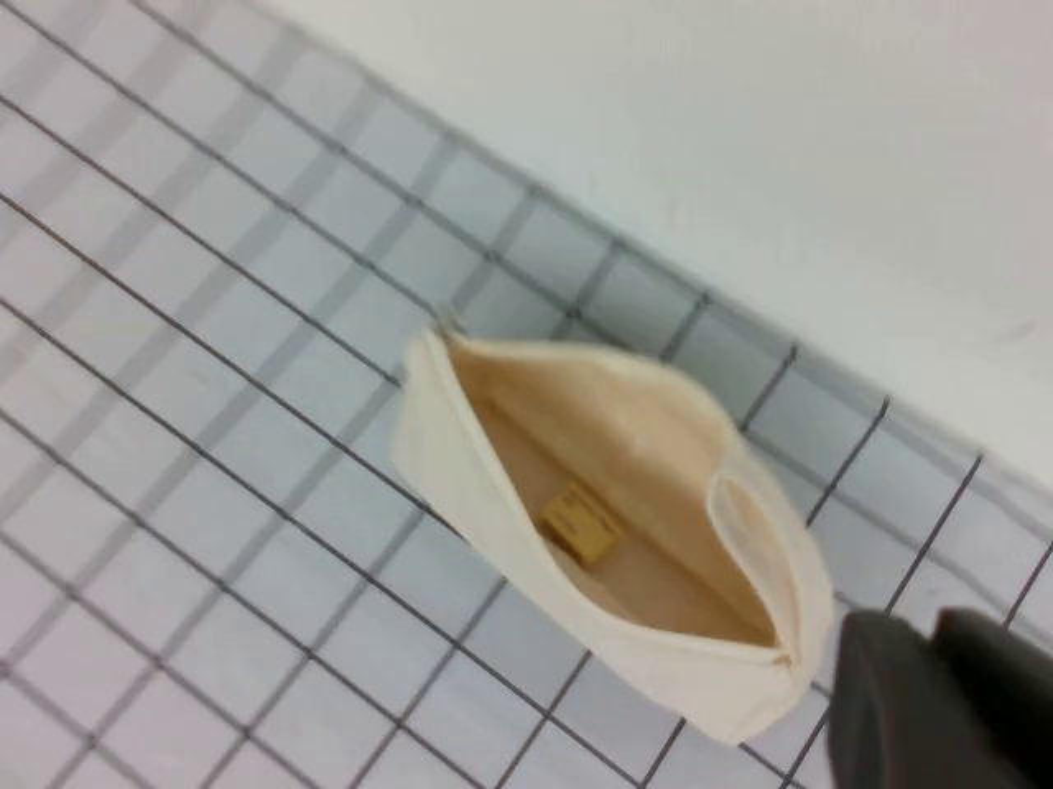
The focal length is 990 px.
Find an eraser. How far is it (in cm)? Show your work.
Pixel: (579, 526)
Opposite edges: (552, 500), (607, 551)
Size in pixels = √((607 − 552)² + (551 − 500)²) = 75 px
Physical size ≈ 3.5 cm
Distance from the camera = focal length × physical size ÷ size in pixels = 990 × 3.5 ÷ 75 = 46.2 cm
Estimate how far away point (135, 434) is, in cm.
48.8
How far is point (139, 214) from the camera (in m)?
0.527
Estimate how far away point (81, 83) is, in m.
0.550
